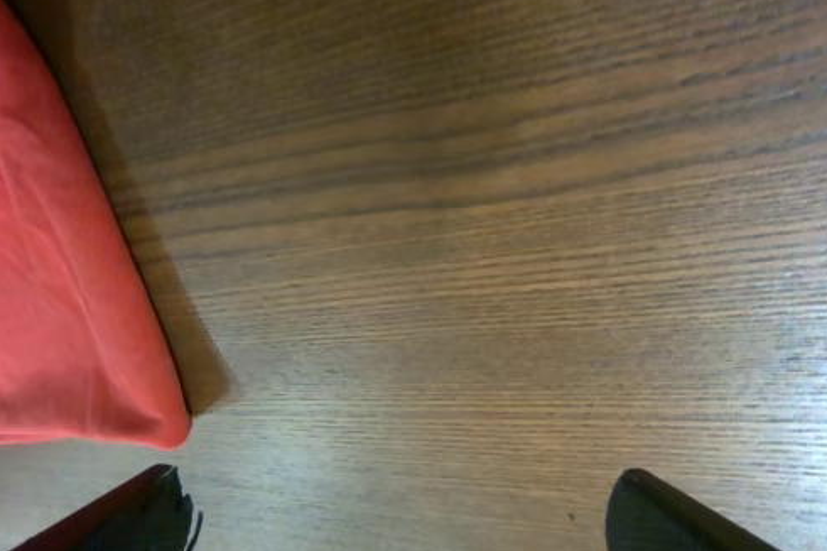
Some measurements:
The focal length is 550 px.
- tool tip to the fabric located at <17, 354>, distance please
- Approximately 9.1 in
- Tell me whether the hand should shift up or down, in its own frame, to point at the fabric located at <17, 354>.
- Down
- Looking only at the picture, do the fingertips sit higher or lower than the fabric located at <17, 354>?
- Lower
